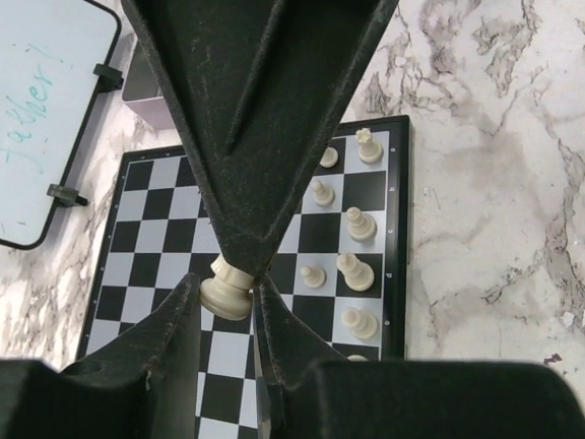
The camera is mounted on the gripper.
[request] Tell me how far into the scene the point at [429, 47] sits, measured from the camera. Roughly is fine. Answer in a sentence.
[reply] It's roughly 15 in from the lens.
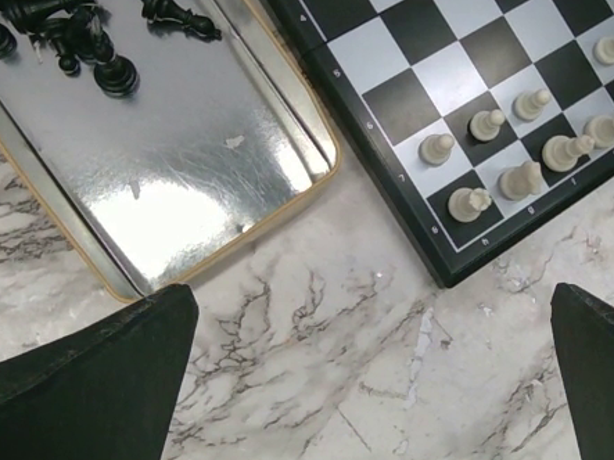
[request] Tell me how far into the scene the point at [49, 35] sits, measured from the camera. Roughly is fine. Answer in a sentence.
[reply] It's roughly 12 in from the lens.
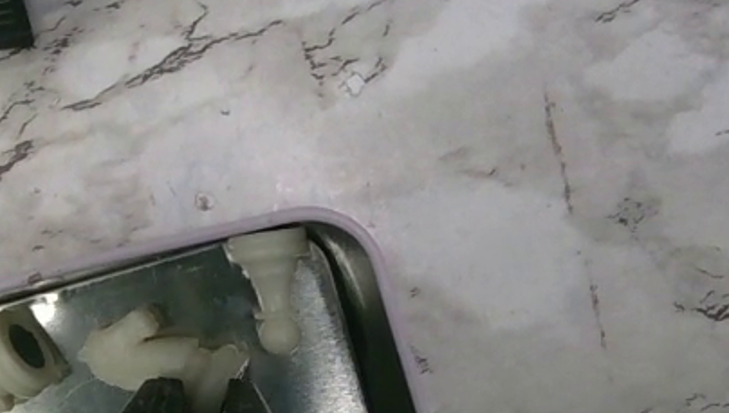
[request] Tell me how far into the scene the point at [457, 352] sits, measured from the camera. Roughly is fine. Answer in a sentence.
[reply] It's roughly 7 in from the lens.
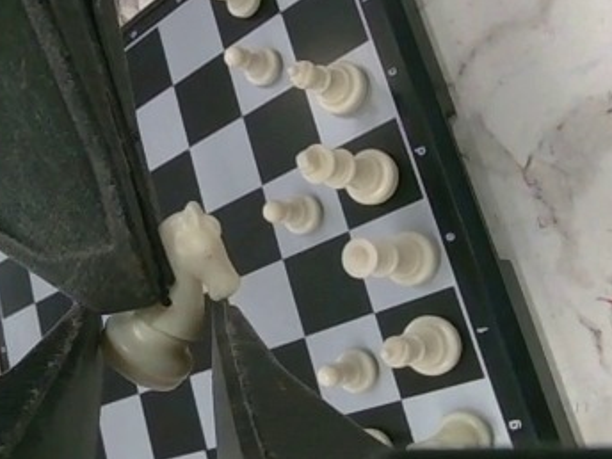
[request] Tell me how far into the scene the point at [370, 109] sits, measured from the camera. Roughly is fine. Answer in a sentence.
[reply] It's roughly 11 in from the lens.
